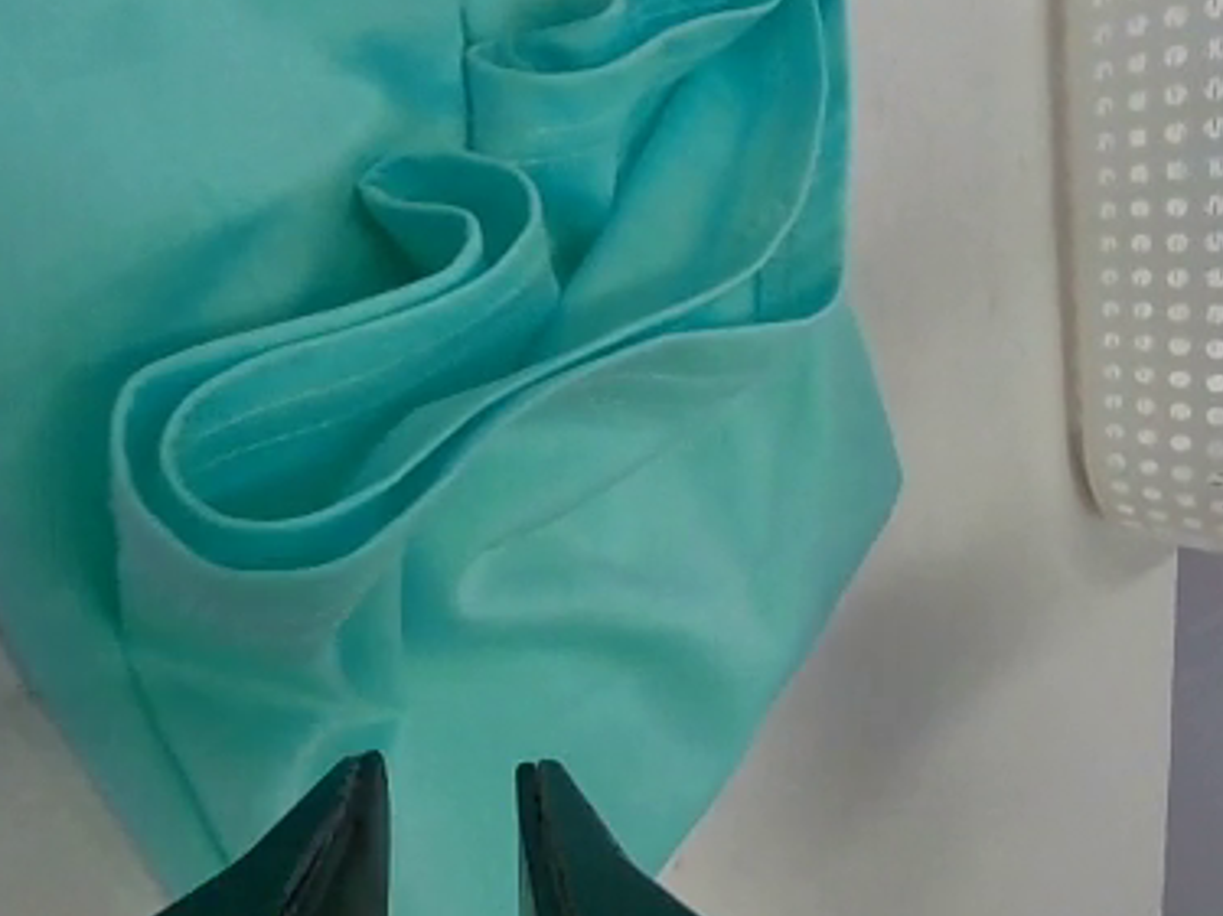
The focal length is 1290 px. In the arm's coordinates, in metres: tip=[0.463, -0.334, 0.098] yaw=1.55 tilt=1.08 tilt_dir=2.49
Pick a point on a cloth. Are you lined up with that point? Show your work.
Cloth: at (314, 242)
Where the gripper would land, going straight down: (140, 714)
Gap right in the picture: about 0.029 m
Gap up in the picture: about 0.074 m
Picture right, in the arm's axes = (cos(yaw), sin(yaw)) = (cos(1.55), sin(1.55)) = (0.021, 1.000)
Picture up, in the arm's axes = (-sin(yaw), cos(yaw)) = (-1.000, 0.021)
Move = gap right * picture right + gap up * picture up = 0.029 * (0.021, 1.000) + 0.074 * (-1.000, 0.021) = (-0.073, 0.031) m
Goal = tip + move = (0.463, -0.334) + (-0.073, 0.031) = (0.390, -0.303) m
Length of the move = sqrt((-0.073)^2 + 0.031^2) = 0.079 m
Lined up (within 0.02 m)? 0.079 >= 0.02, so no
